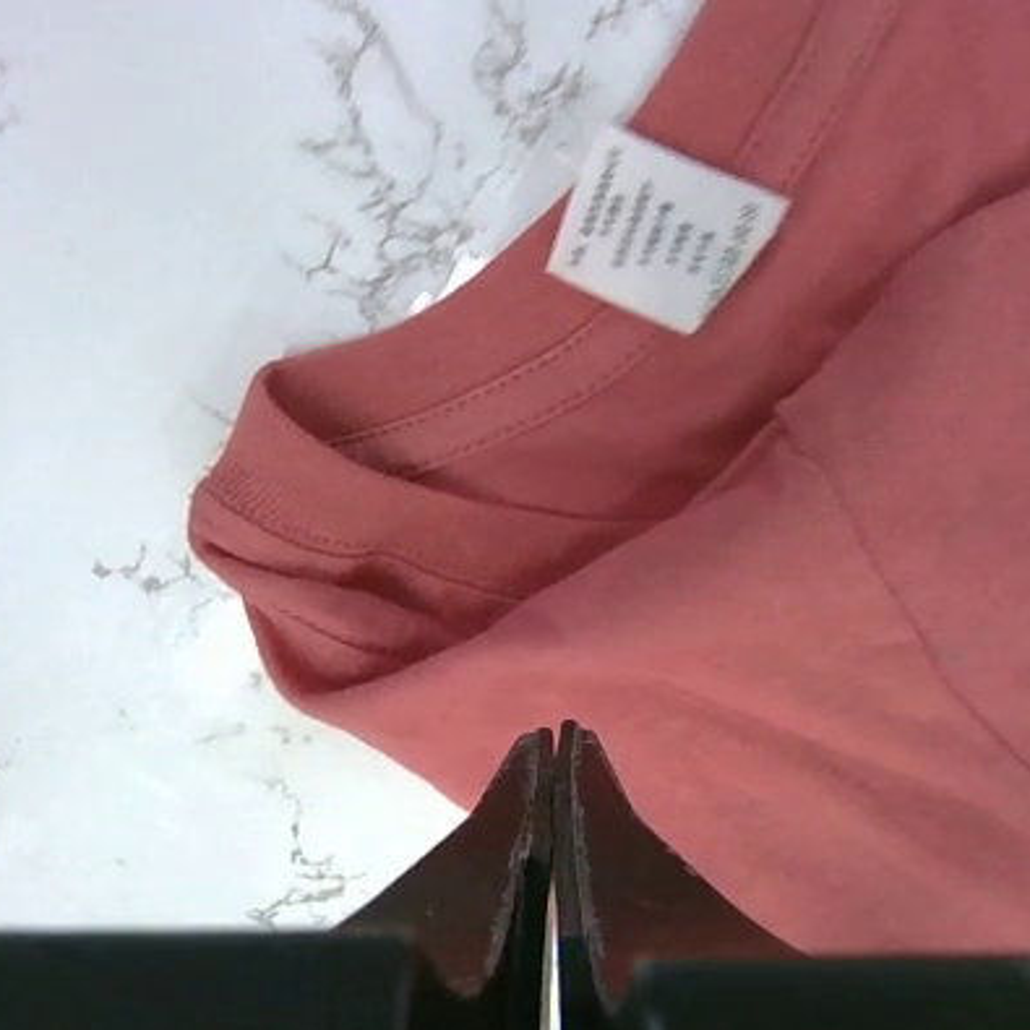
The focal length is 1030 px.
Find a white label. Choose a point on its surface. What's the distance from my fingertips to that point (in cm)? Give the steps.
Where the fingertips would meet: at (553, 757), depth ≈ 14.9 cm
White label: at (671, 225), depth ≈ 17.8 cm
Ahead = object depth - fingertip depth = 17.8 - 14.9 = 2.9 cm
Right of the fingertips ≈ 2.0 cm
Down from the fingertips ≈ -8.9 cm
Distance = sqrt(ahead^2 + right^2 + down^2) = sqrt(2.9^2 + 2.0^2 + (-8.9)^2) = 9.6 cm
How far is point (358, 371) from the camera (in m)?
0.187
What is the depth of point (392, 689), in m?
0.197
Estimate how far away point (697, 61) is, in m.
0.169
